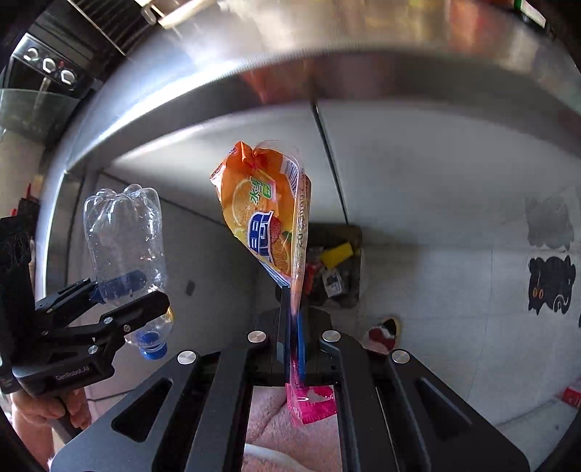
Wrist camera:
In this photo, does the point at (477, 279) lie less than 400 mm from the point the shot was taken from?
No
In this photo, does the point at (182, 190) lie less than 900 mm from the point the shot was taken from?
Yes
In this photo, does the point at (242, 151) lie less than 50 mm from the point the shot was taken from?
No
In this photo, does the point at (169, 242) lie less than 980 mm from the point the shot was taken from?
Yes
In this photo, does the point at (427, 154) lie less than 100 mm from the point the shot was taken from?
No
